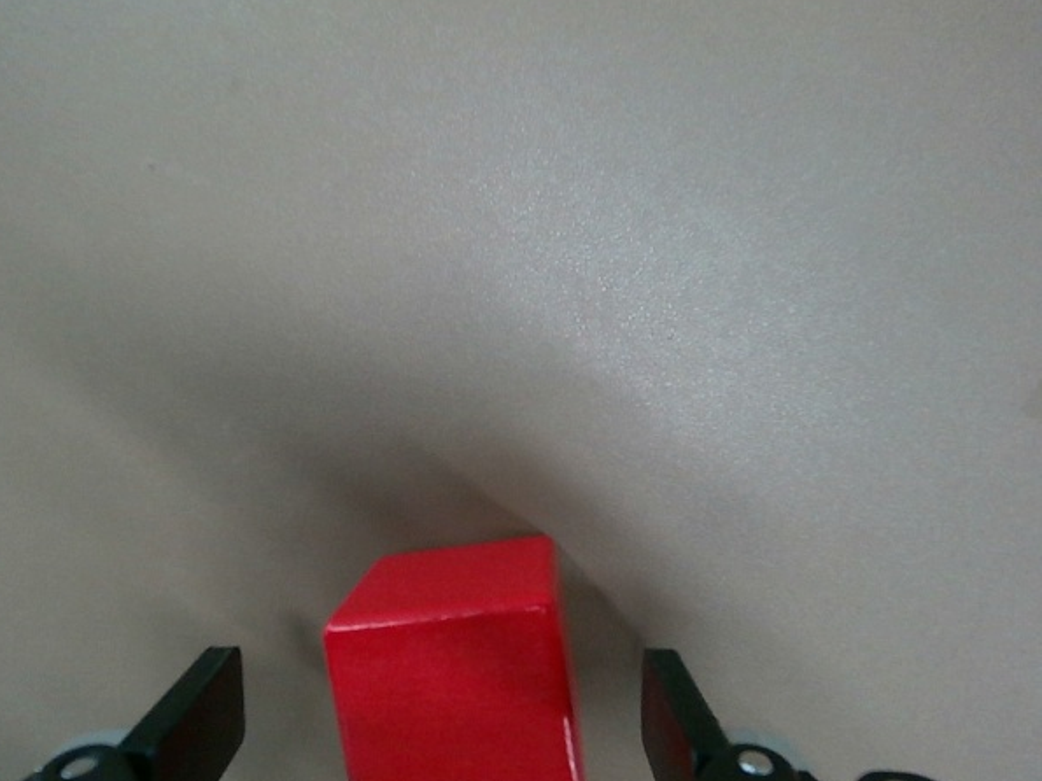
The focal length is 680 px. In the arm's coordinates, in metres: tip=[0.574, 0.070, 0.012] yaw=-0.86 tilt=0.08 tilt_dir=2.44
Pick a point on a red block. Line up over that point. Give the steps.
Red block: pixel (443, 641)
Spot straight below the gripper: (444, 665)
Gap right in the picture ≈ 0.004 m
Gap up in the picture ≈ 0.018 m
Picture right, in the arm's axes = (cos(yaw), sin(yaw)) = (cos(-0.86), sin(-0.86)) = (0.652, -0.758)
Picture up, in the arm's axes = (-sin(yaw), cos(yaw)) = (0.758, 0.652)
Move = gap right × picture right + gap up × picture up = 0.004 × (0.652, -0.758) + 0.018 × (0.758, 0.652) = (0.016, 0.009) m
New position = tip + move = (0.574, 0.070) + (0.016, 0.009) = (0.590, 0.079) m
Distance to move = √(0.016² + 0.009²) = 0.018 m
Lined up to begin with (within 0.02 m)? 0.018 < 0.02, so yes
